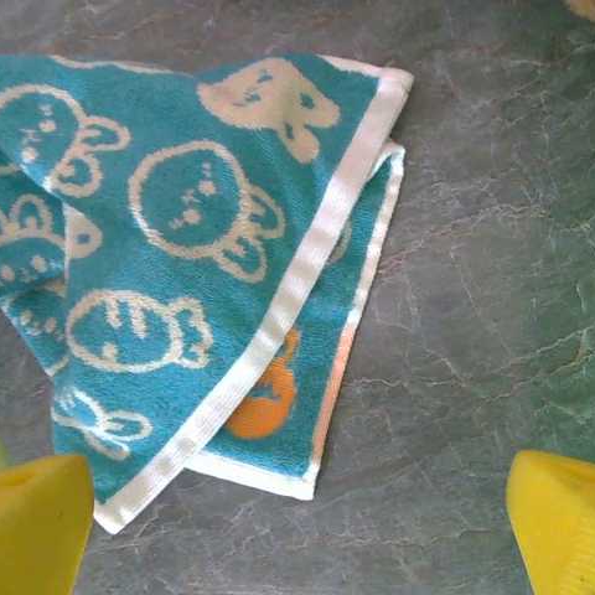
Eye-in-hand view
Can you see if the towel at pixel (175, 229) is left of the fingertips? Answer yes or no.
yes
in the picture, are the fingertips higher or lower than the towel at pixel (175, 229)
lower
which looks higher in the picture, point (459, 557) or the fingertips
the fingertips
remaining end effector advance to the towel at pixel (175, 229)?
116 mm
